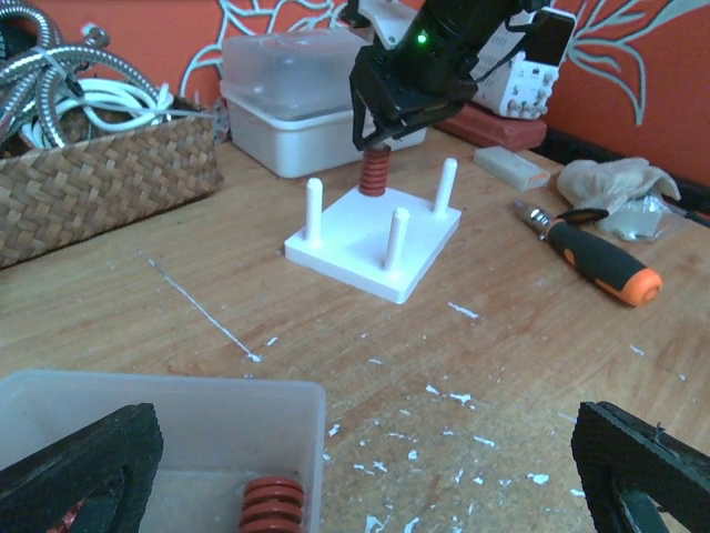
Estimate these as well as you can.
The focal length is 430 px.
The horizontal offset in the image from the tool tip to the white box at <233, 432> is 67 millimeters to the left.
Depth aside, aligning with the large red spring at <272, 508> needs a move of 42 millimeters to the left and 108 millimeters down.
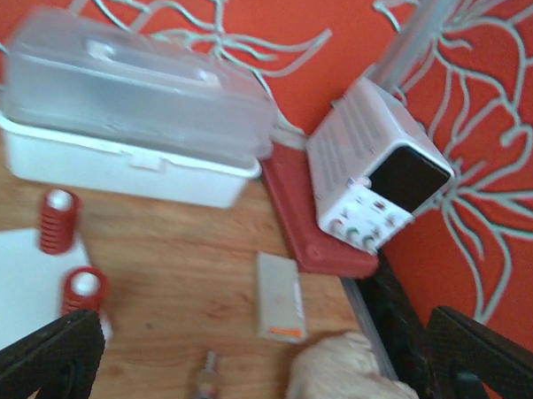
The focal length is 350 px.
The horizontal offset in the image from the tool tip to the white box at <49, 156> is 211 millimeters to the left.
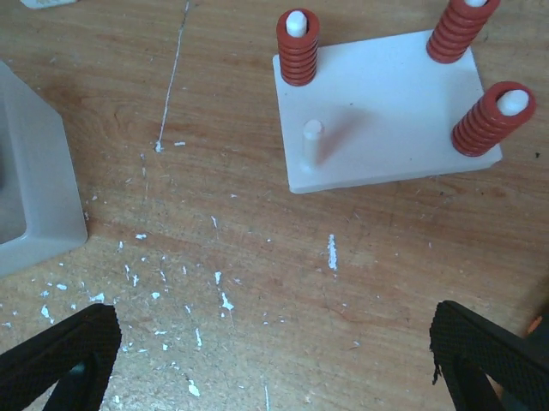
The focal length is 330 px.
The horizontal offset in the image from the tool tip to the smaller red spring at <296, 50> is 13 millimeters to the right.
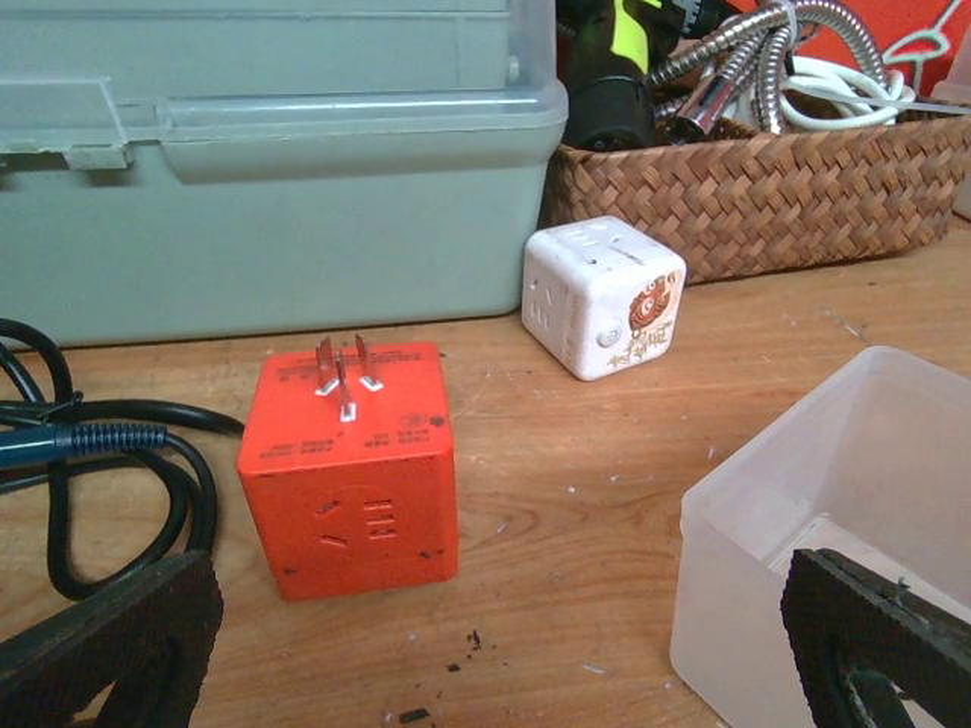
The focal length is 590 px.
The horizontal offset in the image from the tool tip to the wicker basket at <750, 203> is 137 millimeters to the right.
